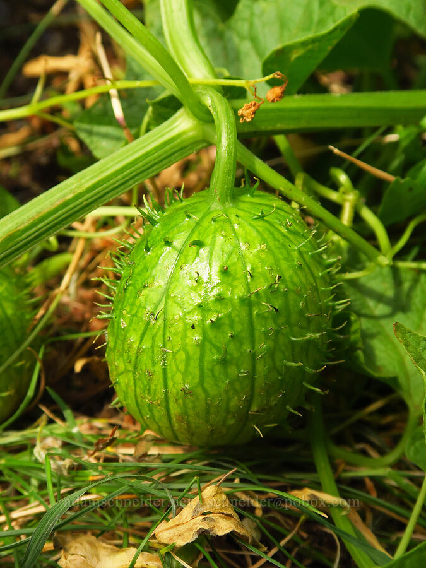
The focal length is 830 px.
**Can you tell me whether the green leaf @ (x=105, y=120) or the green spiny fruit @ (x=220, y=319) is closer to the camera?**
The green spiny fruit, I think.

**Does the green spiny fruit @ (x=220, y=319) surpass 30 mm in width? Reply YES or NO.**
YES

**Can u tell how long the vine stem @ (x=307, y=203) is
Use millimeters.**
My estimate is 46 mm.

